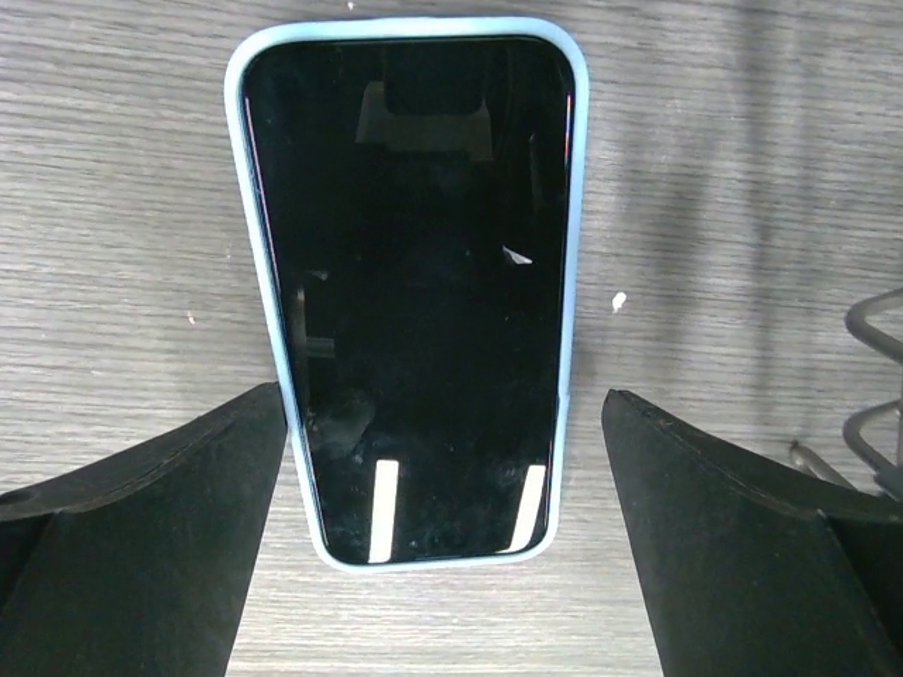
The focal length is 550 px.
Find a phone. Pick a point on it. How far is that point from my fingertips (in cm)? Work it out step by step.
Where the fingertips would meet: at (443, 404), depth ≈ 14.9 cm
Phone: at (409, 148), depth ≈ 12.2 cm
Forward = object depth - fingertip depth = 12.2 - 14.9 = -2.7 cm
Right of the fingertips ≈ -0.7 cm
Down from the fingertips ≈ -6.0 cm
Distance = √(forward² + right² + down²) = √((-2.7)² + (-0.7)² + (-6.0)²) = 6.6 cm
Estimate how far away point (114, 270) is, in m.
0.137
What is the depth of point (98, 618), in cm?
7.2
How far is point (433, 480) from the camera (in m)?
0.163
